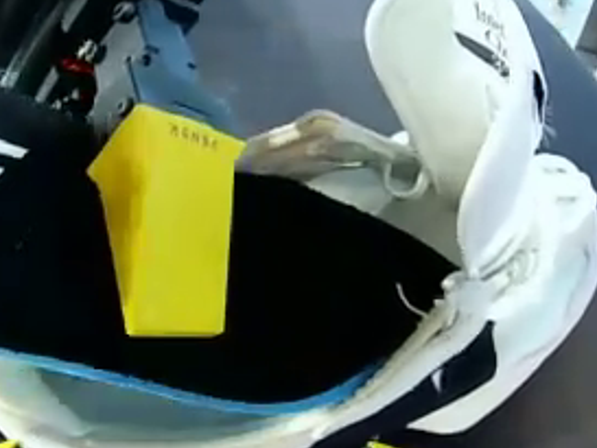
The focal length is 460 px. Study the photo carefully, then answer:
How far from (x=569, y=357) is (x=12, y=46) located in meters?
0.29

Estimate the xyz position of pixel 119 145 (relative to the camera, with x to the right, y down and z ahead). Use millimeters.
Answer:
(-32, -15, 78)

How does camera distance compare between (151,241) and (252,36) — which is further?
(252,36)

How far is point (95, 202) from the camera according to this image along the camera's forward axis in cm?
8.0

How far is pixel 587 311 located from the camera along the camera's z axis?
9.29 inches

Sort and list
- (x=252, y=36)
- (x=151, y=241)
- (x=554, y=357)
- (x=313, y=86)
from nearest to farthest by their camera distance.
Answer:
(x=151, y=241), (x=554, y=357), (x=313, y=86), (x=252, y=36)

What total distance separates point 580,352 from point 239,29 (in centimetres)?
34.1

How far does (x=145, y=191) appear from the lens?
0.07 m

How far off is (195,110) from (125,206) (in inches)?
1.04

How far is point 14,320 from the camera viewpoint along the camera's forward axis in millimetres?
61

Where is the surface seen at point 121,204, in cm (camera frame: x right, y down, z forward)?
(-3.1, -0.4, 7.7)

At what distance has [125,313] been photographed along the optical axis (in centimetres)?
7.4

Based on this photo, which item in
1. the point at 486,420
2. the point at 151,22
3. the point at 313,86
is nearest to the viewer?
the point at 151,22

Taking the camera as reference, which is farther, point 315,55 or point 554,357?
point 315,55

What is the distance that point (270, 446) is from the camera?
0.366 ft

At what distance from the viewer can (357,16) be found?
1.269 feet

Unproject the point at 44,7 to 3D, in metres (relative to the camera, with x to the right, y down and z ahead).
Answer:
(-0.071, -0.068, 0.112)

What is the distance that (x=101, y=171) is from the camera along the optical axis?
8.0 centimetres

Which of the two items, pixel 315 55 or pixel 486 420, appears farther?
pixel 315 55

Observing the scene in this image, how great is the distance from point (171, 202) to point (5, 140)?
3.3cm

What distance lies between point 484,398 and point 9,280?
0.563 ft

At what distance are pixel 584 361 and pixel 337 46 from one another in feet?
0.93

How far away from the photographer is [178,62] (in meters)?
0.10
